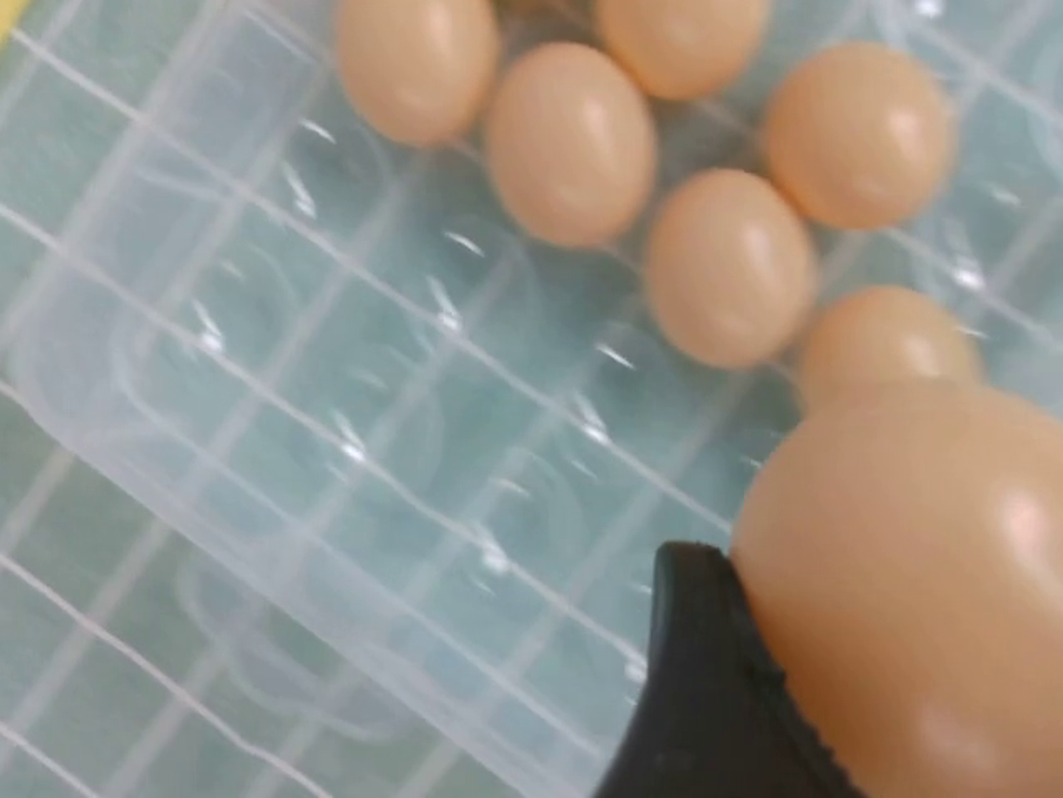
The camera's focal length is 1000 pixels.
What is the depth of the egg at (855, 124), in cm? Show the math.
Real span: about 4.6 cm
Endpoints: (830, 48), (888, 225)
Apparent span = sqrt((888 - 830)^2 + (225 - 48)^2) = 186 px
Distance = focal length * real span / apparent span = 1000 * 4.6 / 186 = 24.7 cm
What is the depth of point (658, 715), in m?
0.076
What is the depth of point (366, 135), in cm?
28.9
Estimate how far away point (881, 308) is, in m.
0.248
